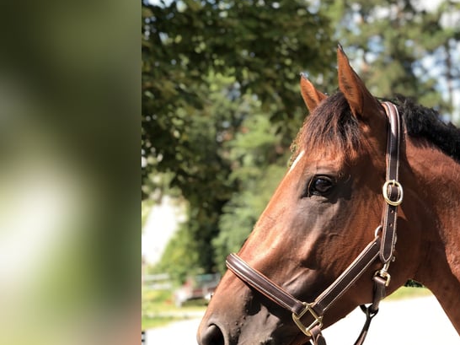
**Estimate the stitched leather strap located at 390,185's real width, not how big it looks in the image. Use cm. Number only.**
3

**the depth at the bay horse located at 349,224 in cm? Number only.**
164

